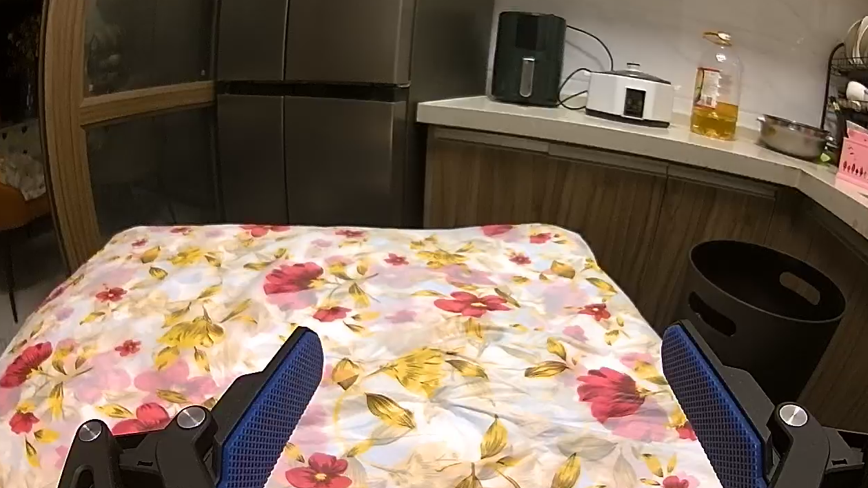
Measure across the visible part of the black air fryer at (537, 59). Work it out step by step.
Actual span ≈ 22.1 cm
Edge pixels: (494, 55), (563, 62)
Span in pixels = √((563 − 494)² + (62 − 55)²) = 69 px
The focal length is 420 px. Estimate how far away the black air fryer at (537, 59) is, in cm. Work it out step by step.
Depth = focal length × actual span ÷ span in pixels = 420 × 22.1 ÷ 69 = 134.5 cm
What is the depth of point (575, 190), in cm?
101.0
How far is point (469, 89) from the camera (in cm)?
137.0
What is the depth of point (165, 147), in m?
1.031
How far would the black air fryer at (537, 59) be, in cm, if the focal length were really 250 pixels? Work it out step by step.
Depth = focal length × actual span ÷ span in pixels = 250 × 22.1 ÷ 69 = 80.1 cm
